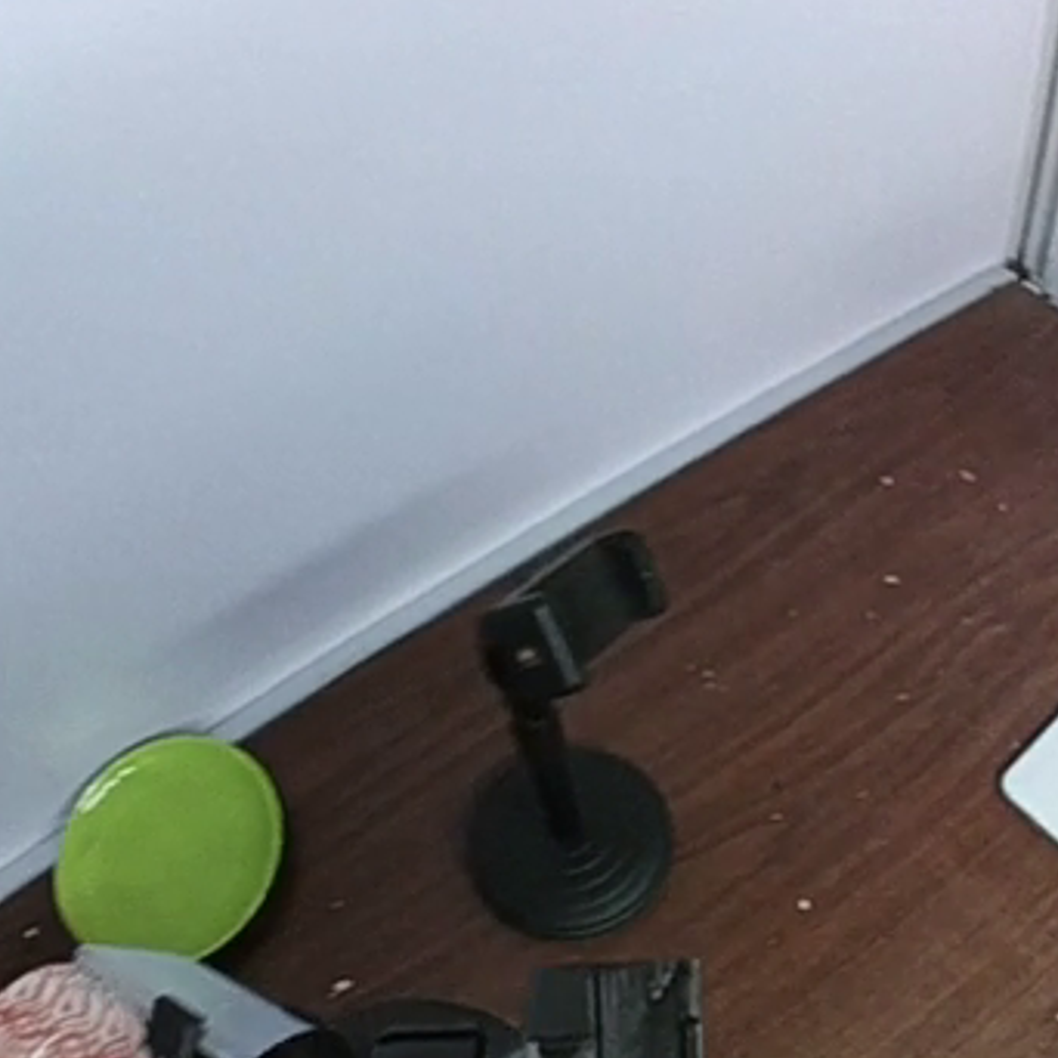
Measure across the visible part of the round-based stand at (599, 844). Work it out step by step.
Real size ~ 11.1 cm
Edge pixels: (468, 844), (672, 844)
Apparent size = 672 - 468 = 204 px
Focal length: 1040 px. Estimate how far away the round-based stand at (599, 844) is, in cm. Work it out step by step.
Distance = focal length * real size / apparent size = 1040 * 11.1 / 204 = 56.6 cm
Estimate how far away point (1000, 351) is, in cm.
76.6
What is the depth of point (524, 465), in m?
0.670
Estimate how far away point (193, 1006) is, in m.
0.370
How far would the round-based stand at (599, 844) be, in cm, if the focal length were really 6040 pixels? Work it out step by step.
Distance = focal length * real size / apparent size = 6040 * 11.1 / 204 = 328.6 cm
